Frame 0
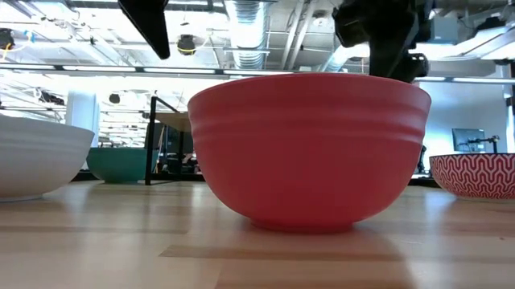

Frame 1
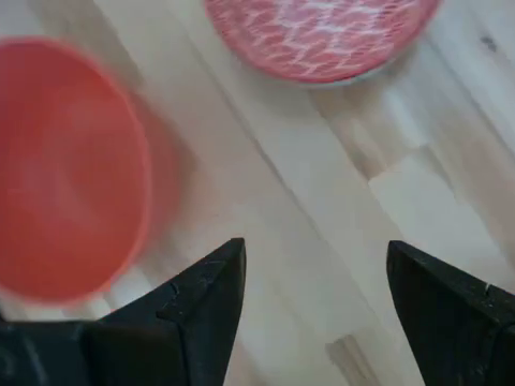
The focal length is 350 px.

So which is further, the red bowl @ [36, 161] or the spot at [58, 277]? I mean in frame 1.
The red bowl @ [36, 161].

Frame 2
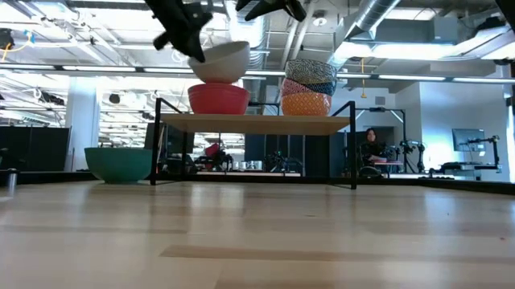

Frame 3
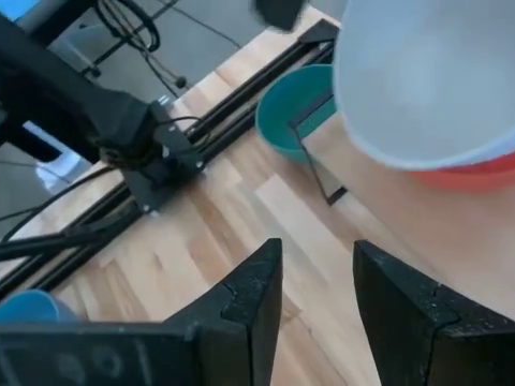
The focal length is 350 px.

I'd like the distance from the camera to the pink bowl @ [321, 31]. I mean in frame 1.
21.4 centimetres.

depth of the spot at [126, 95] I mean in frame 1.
19.2 centimetres.

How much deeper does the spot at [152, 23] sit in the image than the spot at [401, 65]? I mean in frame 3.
105.4 centimetres.

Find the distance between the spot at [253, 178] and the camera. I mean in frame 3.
54.5 centimetres.

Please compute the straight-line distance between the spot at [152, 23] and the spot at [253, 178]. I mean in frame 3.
103.6 centimetres.

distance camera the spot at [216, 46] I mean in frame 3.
214.8 centimetres.

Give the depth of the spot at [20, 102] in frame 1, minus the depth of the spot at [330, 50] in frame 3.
-33.8 centimetres.

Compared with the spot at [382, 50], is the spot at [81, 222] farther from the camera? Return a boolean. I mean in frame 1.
True

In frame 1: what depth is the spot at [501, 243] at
19.5 centimetres.

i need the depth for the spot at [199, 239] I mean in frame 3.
53.0 centimetres.

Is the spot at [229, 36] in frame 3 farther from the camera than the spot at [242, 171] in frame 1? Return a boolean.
True

